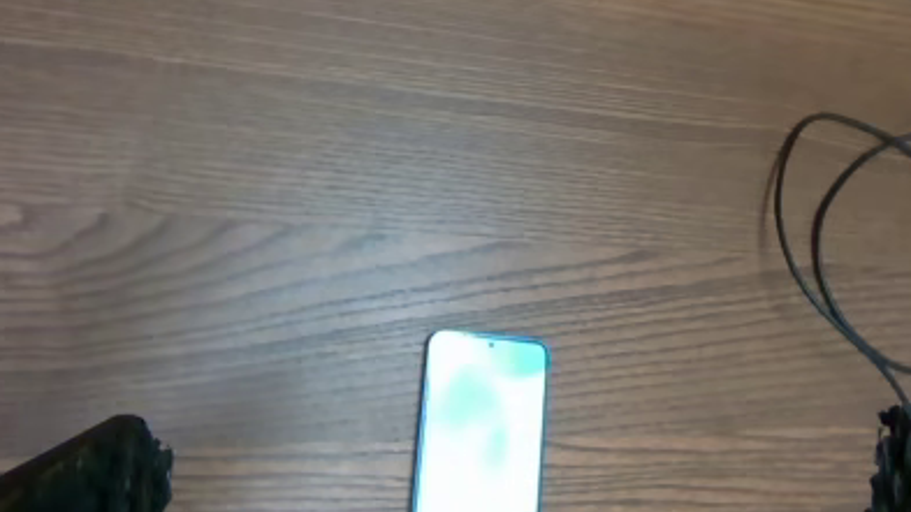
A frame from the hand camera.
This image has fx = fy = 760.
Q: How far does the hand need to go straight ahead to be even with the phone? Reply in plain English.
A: Estimated 0.257 meters.
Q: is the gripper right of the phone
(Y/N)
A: Y.
